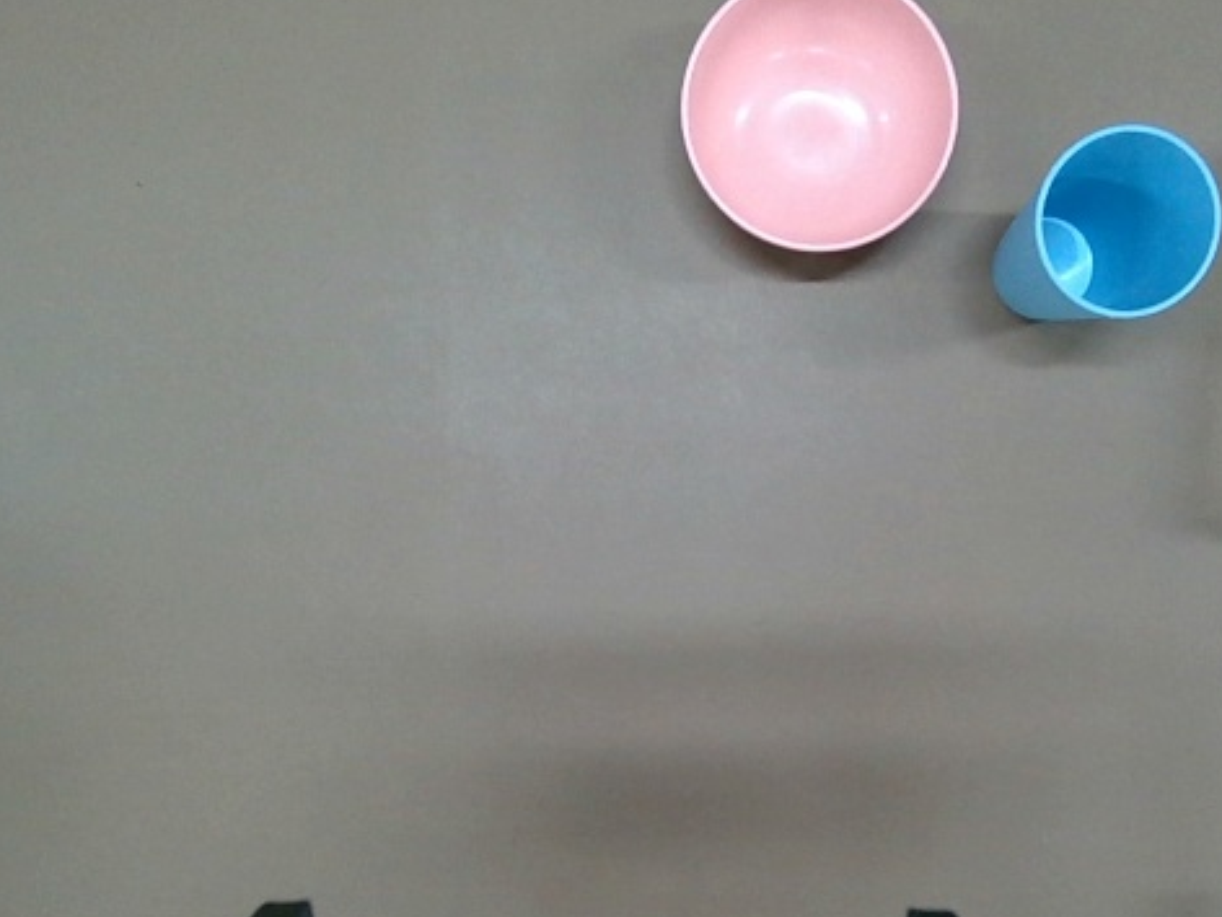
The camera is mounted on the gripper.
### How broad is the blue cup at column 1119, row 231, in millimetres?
Approximately 87 mm.

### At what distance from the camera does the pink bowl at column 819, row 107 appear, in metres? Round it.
The depth is 0.52 m.

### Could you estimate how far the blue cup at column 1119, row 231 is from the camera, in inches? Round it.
Roughly 20 in.

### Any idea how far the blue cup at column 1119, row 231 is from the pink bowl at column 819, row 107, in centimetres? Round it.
Straight line: 17 cm.

